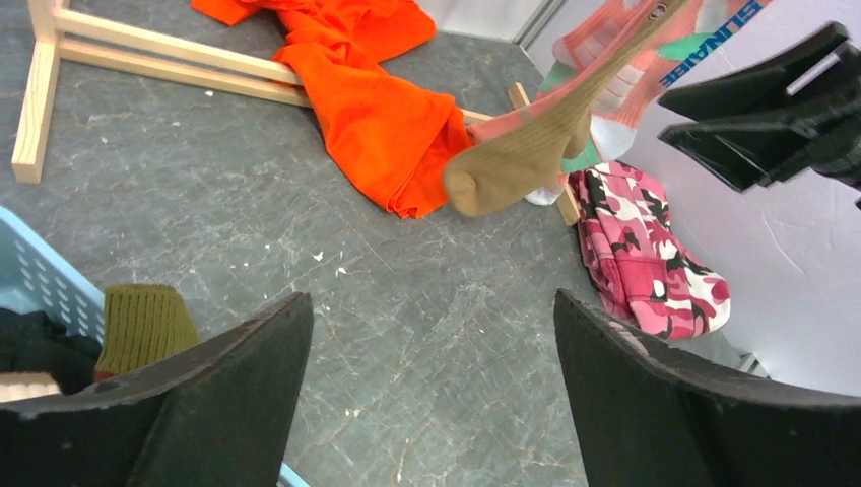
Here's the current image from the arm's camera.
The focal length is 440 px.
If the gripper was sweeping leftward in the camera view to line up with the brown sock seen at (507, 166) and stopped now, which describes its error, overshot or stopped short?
overshot

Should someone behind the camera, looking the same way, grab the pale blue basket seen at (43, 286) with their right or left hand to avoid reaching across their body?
left

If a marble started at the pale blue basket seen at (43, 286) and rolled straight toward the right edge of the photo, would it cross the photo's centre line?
yes

